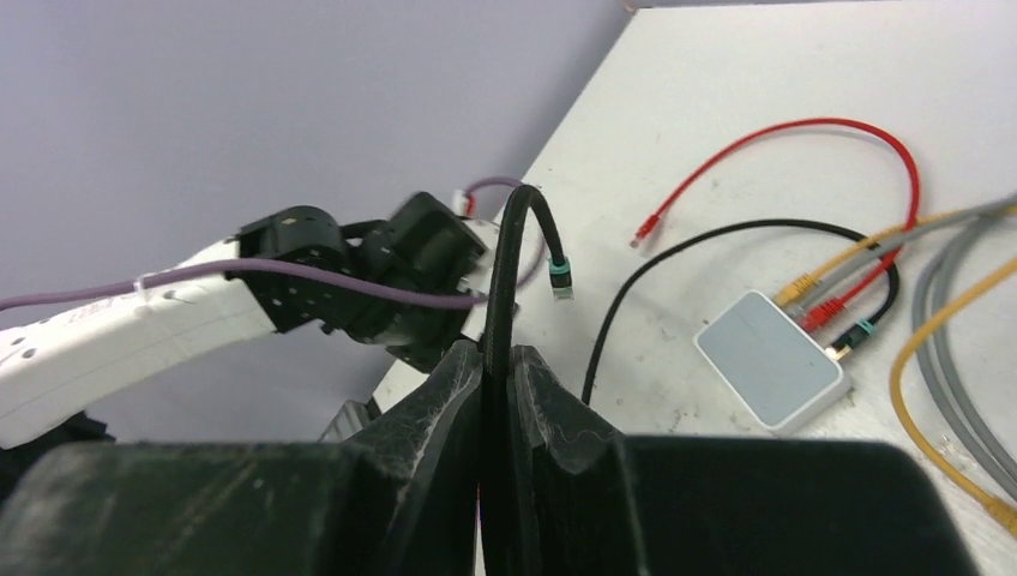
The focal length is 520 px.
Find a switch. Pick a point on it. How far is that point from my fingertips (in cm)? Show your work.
Where the fingertips would meet: at (494, 351), depth ≈ 14.9 cm
Switch: at (771, 358), depth ≈ 39.6 cm
Forward = object depth - fingertip depth = 39.6 - 14.9 = 24.7 cm
Right of the fingertips ≈ 20.7 cm
Down from the fingertips ≈ 3.6 cm
Total distance = sqrt(forward^2 + right^2 + down^2) = sqrt(24.7^2 + 20.7^2 + 3.6^2) = 32.4 cm
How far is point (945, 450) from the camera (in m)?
0.323
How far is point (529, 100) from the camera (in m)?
0.772
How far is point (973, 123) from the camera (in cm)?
39.4
